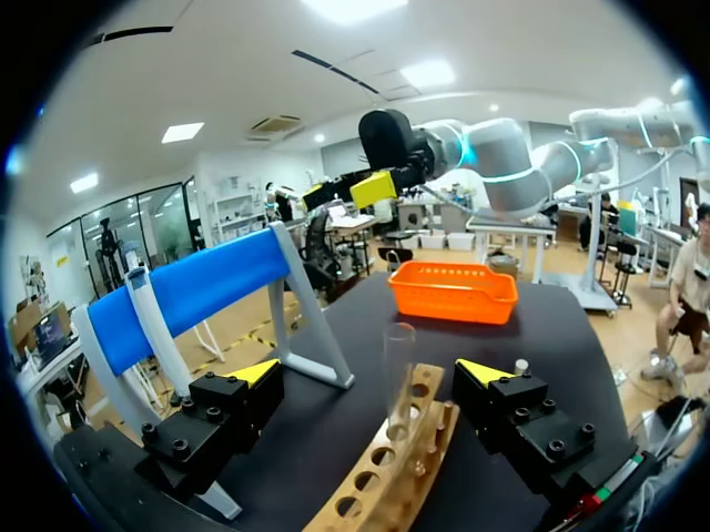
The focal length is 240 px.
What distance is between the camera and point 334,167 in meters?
5.824

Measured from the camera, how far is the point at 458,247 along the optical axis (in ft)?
11.452

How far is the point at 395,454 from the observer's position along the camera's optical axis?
166 millimetres

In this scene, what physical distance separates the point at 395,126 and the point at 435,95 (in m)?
3.815

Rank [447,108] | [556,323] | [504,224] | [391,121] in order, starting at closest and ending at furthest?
1. [391,121]
2. [556,323]
3. [504,224]
4. [447,108]

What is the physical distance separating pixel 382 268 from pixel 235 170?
3.692 meters

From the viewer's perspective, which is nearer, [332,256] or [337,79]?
[332,256]

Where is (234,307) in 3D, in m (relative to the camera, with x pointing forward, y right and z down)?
(2.567, -1.624, 0.374)

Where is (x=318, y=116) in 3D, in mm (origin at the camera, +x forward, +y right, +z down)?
(3464, -855, -2890)

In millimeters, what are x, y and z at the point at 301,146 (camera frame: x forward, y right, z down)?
(5118, -1642, -3288)

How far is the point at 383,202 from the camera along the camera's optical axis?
13.986 ft

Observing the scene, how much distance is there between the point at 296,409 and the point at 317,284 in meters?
1.417

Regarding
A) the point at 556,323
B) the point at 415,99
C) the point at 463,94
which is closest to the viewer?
the point at 556,323

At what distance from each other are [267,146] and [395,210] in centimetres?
319.7

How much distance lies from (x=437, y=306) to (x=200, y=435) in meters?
0.507

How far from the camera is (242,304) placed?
2654mm

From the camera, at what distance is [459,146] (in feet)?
1.091

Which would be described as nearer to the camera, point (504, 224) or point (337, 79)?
point (504, 224)

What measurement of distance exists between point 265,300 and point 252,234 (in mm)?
2636

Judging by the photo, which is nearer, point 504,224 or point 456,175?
point 504,224

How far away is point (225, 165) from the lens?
3758 millimetres

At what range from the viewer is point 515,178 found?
0.963ft

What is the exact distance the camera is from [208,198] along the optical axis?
3.622 m
